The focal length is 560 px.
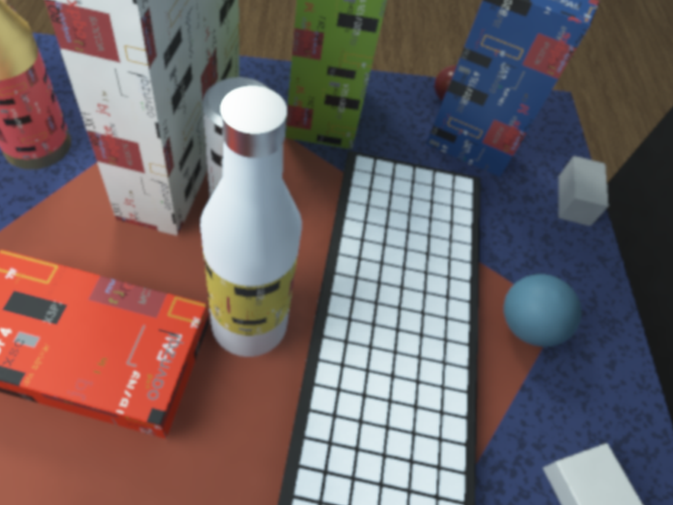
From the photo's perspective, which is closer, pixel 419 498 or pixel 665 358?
pixel 419 498

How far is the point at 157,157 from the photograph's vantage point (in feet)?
1.301

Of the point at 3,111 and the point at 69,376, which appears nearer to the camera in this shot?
the point at 69,376

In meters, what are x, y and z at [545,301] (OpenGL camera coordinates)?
(0.156, -0.037, -0.434)

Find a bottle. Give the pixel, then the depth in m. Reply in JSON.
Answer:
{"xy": [250, 227], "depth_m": 0.301}

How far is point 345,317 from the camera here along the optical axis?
1.469ft

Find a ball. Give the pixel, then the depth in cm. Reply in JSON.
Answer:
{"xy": [542, 310], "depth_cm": 43.3}

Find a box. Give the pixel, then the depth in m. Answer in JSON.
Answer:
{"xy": [337, 26], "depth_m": 0.443}

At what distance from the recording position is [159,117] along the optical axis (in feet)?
1.197

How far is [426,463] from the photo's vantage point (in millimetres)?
399

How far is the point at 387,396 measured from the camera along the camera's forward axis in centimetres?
41.7

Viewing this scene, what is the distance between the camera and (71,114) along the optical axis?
0.538m

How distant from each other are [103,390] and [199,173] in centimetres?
21.0

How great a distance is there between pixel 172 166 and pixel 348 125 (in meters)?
0.187

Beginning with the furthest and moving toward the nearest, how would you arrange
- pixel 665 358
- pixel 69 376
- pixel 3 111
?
pixel 665 358, pixel 3 111, pixel 69 376

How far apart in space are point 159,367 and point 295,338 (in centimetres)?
11.1

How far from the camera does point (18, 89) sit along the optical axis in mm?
424

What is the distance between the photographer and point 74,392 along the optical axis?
1.204 ft

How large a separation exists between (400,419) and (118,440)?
0.198 metres

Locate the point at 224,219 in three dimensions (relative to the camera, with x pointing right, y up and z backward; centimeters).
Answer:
(-6.1, 1.8, -30.3)
